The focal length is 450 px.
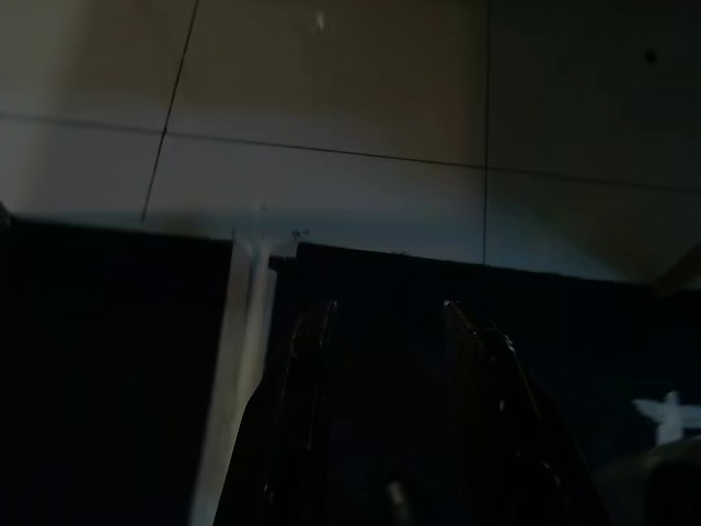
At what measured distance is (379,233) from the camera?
1.684ft

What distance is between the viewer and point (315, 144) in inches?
21.35

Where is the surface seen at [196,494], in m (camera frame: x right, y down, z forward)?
(-0.156, 0.228, 0.433)

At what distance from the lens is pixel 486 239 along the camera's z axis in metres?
0.521

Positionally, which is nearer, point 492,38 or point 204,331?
point 204,331

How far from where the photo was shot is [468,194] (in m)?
0.535

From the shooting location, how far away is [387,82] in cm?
56.8

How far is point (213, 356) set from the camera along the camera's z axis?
1.535ft

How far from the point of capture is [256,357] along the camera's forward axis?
1.539 ft

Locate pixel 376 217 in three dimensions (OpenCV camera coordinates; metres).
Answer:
(0.024, -0.052, 0.519)

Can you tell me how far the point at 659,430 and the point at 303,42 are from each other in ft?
2.022

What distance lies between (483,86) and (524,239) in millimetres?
213

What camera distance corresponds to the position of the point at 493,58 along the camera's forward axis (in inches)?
23.41

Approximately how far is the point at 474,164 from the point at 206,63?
0.370 meters

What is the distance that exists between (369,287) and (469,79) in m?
0.310

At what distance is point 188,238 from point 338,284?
17.8cm

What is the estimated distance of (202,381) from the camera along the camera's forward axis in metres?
0.461

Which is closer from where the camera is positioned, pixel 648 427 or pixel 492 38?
pixel 648 427

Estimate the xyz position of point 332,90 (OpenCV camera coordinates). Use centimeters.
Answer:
(-2.9, -21.7, 56.3)

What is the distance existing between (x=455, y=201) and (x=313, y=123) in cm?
19.8
